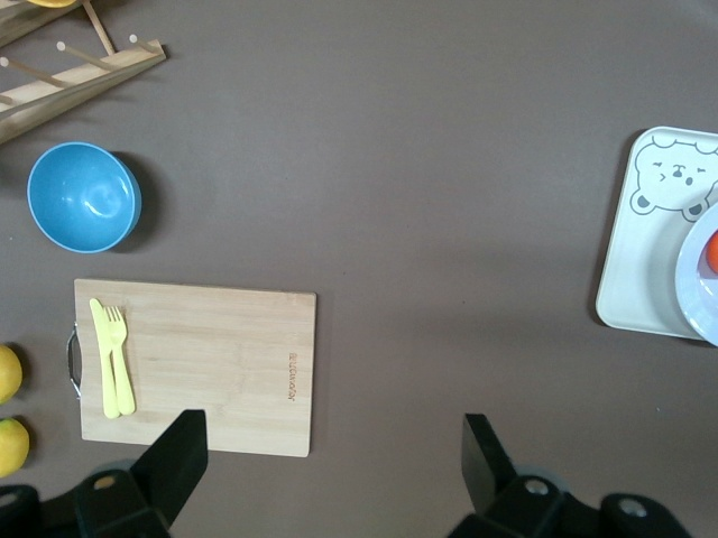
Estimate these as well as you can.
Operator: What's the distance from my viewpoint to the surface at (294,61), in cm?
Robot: 55.1
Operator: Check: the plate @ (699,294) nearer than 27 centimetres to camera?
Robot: Nope
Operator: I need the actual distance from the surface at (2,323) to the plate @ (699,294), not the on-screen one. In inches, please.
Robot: 38.1
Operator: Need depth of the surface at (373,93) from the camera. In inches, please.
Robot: 21.8
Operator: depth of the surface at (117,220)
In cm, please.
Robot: 57.3
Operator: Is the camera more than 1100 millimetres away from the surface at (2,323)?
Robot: Nope
